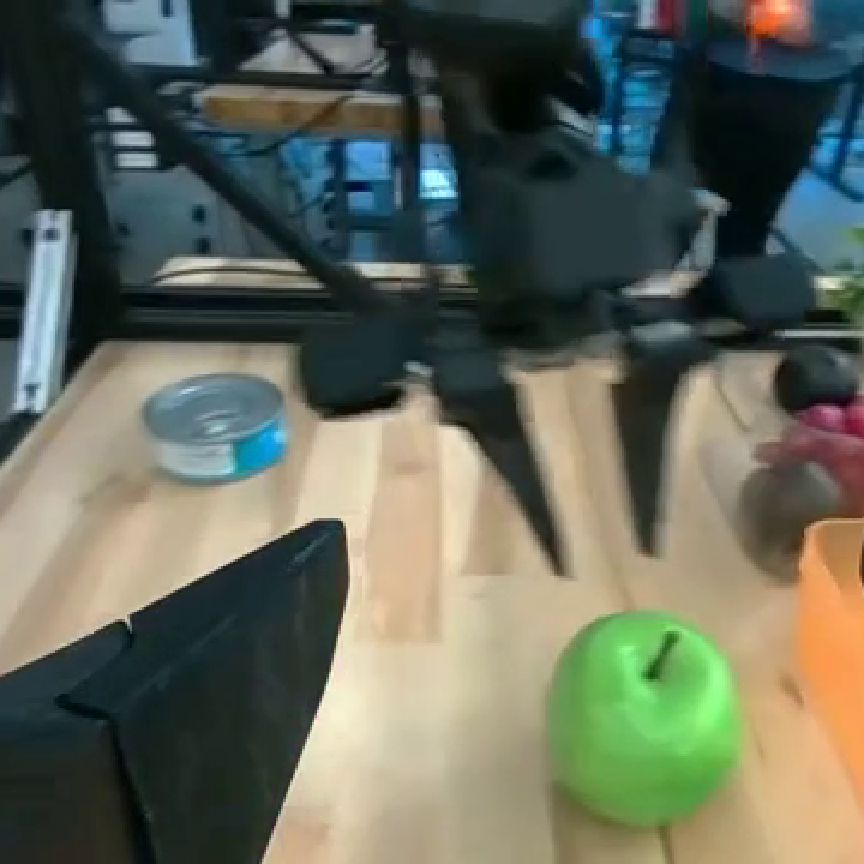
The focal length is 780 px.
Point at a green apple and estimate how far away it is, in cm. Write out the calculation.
Location: (642, 730)
Edge pixels: (548, 720), (740, 720)
Apparent span = 740 - 548 = 192 px
Physical span ≈ 7.4 cm
Distance = focal length · physical span / apparent span = 780 · 7.4 / 192 = 30.1 cm
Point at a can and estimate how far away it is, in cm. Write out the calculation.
Location: (214, 421)
Edge pixels: (147, 428), (284, 428)
Apparent span = 284 - 147 = 137 px
Physical span ≈ 8.1 cm
Distance = focal length · physical span / apparent span = 780 · 8.1 / 137 = 46.1 cm
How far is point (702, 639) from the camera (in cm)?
31.8
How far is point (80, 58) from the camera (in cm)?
52.3
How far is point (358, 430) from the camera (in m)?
0.55
